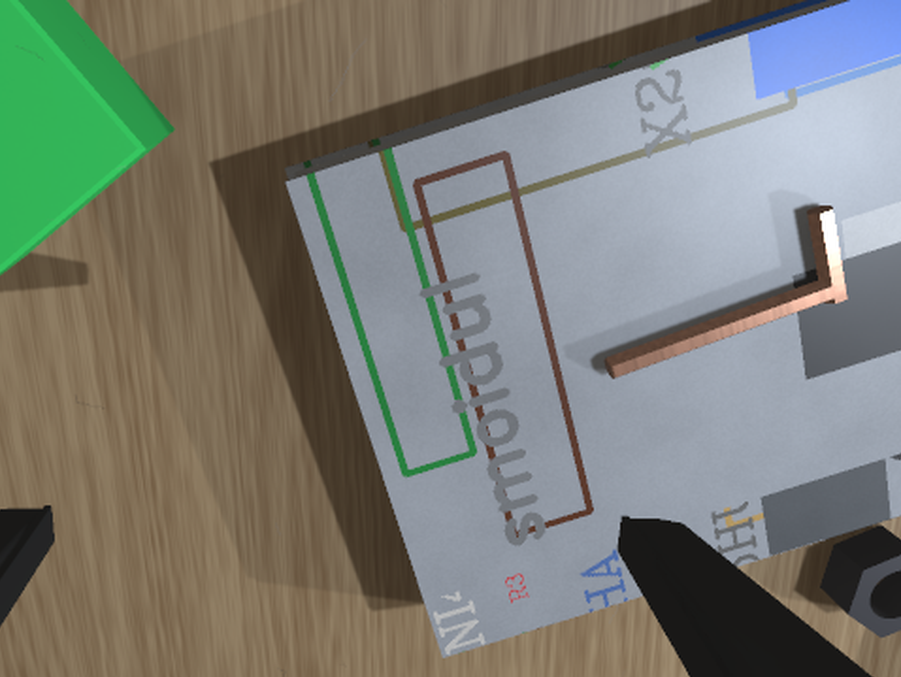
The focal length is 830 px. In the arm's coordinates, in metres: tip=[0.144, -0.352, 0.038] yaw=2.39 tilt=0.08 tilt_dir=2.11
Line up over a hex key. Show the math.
Hex key: pixel (753, 313)
Where the gripper would land: (306, 282)
Offset right in the picture ≈ 0.101 m
Offset up in the picture ≈ 0.000 m
Picture right, in the arm's axes = (cos(yaw), sin(yaw)) = (cos(2.39), sin(2.39)) = (-0.731, 0.683)
Picture up, in the arm's axes = (-sin(yaw), cos(yaw)) = (-0.683, -0.731)
Move = offset right × picture right + offset up × picture up = 0.101 × (-0.731, 0.683) + 0.000 × (-0.683, -0.731) = (-0.074, 0.069) m
Target = tip + move = (0.144, -0.352) + (-0.074, 0.069) = (0.070, -0.283) m
Length of the move = √((-0.074)² + 0.069²) = 0.101 m
Already lined up (within 0.02 m)? 0.101 ≥ 0.02, so no
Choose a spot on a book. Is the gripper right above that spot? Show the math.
Book: pixel (630, 253)
Where the gripper would land: (306, 282)
Offset right in the picture ≈ 0.073 m
Offset up in the picture ≈ 0.013 m
Picture right, in the arm's axes = (cos(yaw), sin(yaw)) = (cos(2.39), sin(2.39)) = (-0.731, 0.683)
Picture up, in the arm's axes = (-sin(yaw), cos(yaw)) = (-0.683, -0.731)
Move = offset right × picture right + offset up × picture up = 0.073 × (-0.731, 0.683) + 0.013 × (-0.683, -0.731) = (-0.062, 0.040) m
Target = tip + move = (0.144, -0.352) + (-0.062, 0.040) = (0.082, -0.312) m
Length of the move = √((-0.062)² + 0.040²) = 0.074 m
Lined up (within 0.02 m)? 0.074 ≥ 0.02, so no
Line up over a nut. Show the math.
Nut: pixel (894, 593)
Where the gripper would land: (306, 282)
Offset right in the picture ≈ 0.175 m
Offset up in the picture ≈ -0.094 m
Picture right, in the arm's axes = (cos(yaw), sin(yaw)) = (cos(2.39), sin(2.39)) = (-0.731, 0.683)
Picture up, in the arm's axes = (-sin(yaw), cos(yaw)) = (-0.683, -0.731)
Move = offset right × picture right + offset up × picture up = 0.175 × (-0.731, 0.683) + (-0.094) × (-0.683, -0.731) = (-0.064, 0.188) m
Target = tip + move = (0.144, -0.352) + (-0.064, 0.188) = (0.080, -0.164) m
Length of the move = √((-0.064)² + 0.188²) = 0.199 m
Already lined up (within 0.02 m)? 0.199 ≥ 0.02, so no
